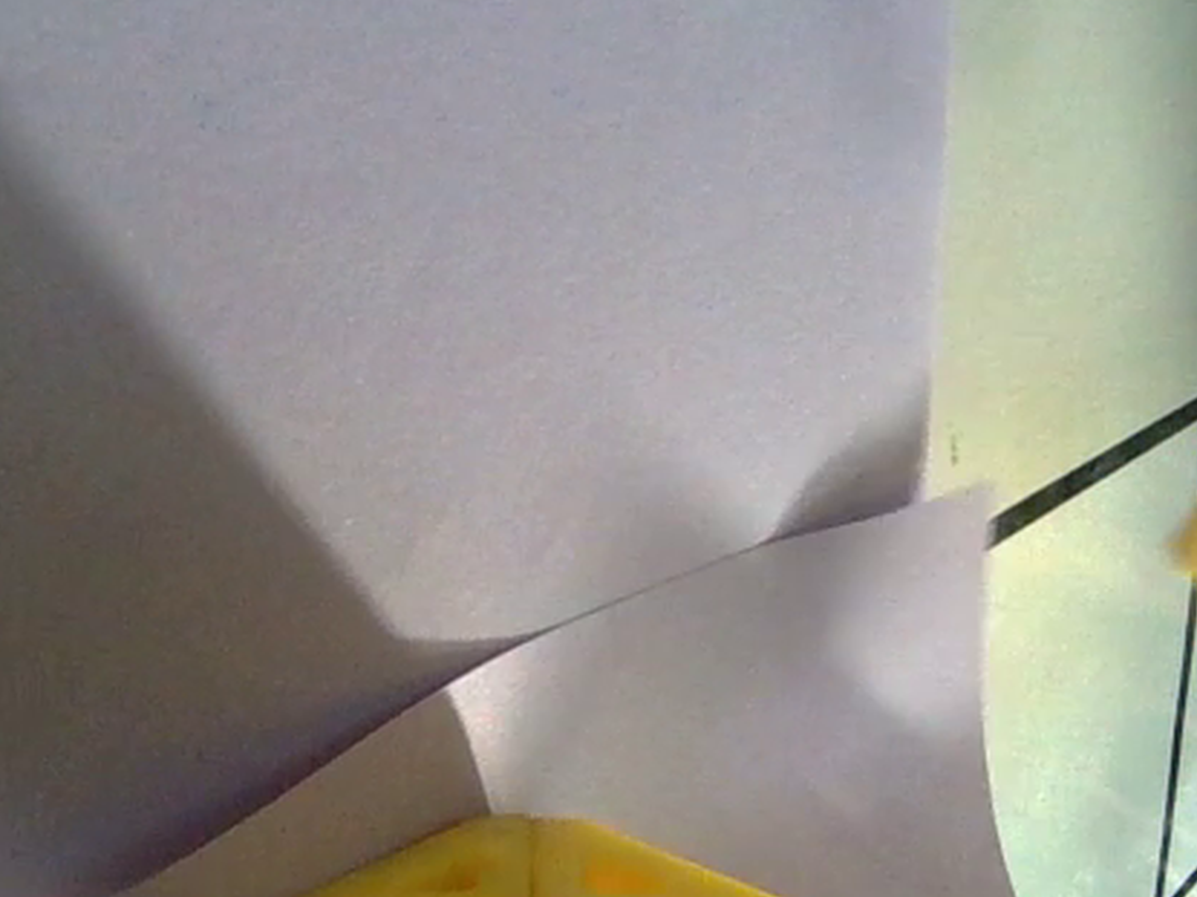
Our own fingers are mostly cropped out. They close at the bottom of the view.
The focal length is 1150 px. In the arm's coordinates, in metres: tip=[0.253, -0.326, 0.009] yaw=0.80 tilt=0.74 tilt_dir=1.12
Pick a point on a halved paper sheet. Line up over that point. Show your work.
Halved paper sheet: pixel (771, 716)
Going straight down, the gripper lands at: (504, 869)
Error right in the picture ≈ 0.033 m
Error up in the picture ≈ 0.003 m
Picture right, in the arm's axes = (cos(yaw), sin(yaw)) = (cos(0.80), sin(0.80)) = (0.697, 0.717)
Picture up, in the arm's axes = (-sin(yaw), cos(yaw)) = (-0.717, 0.697)
Move = error right · picture right + error up · picture up = 0.033 · (0.697, 0.717) + 0.003 · (-0.717, 0.697) = (0.021, 0.026) m
Goal = tip + move = (0.253, -0.326) + (0.021, 0.026) = (0.274, -0.300) m
Length of the move = √(0.021² + 0.026²) = 0.033 m
Lined up to begin with (within 0.02 m)? 0.033 ≥ 0.02, so no
